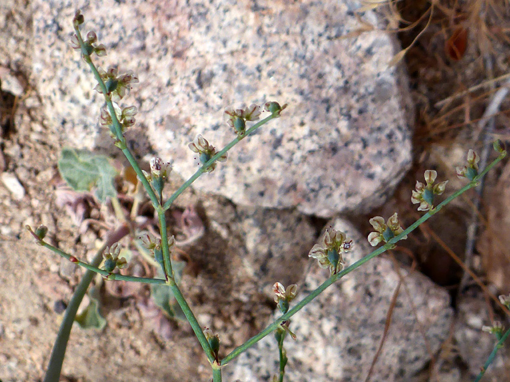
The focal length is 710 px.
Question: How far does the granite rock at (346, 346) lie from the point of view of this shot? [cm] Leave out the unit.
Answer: 26.1

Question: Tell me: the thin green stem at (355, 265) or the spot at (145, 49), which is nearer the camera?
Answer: thin green stem at (355, 265)

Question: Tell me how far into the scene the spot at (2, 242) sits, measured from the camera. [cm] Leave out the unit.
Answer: 26.3

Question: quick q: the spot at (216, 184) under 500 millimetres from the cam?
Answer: Yes

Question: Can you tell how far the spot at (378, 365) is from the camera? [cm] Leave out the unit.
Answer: 26.9

